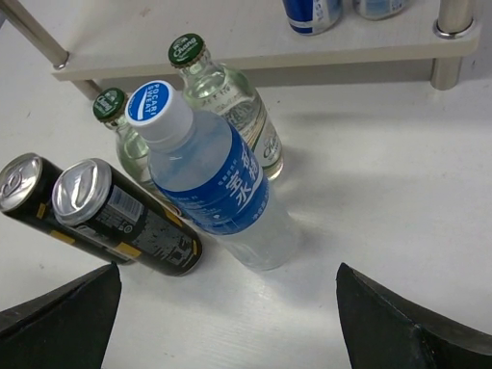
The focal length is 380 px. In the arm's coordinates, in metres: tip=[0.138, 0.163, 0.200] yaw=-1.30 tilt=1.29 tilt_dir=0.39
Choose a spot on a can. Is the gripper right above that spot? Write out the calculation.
Can: pixel (95, 199)
Where the gripper would land: (318, 334)
Error right in the image ≈ -0.124 m
Error up in the image ≈ 0.079 m
Image right, in the arm's axes = (cos(yaw), sin(yaw)) = (cos(-1.30), sin(-1.30)) = (0.267, -0.964)
Image up, in the arm's axes = (-sin(yaw), cos(yaw)) = (0.964, 0.267)
Move = error right * image right + error up * image up = -0.124 * (0.267, -0.964) + 0.079 * (0.964, 0.267) = (0.043, 0.141) m
New position = tip + move = (0.138, 0.163) + (0.043, 0.141) = (0.181, 0.304) m
Distance to move = sqrt(0.043^2 + 0.141^2) = 0.147 m
Lined up (within 0.02 m)? 0.147 >= 0.02, so no
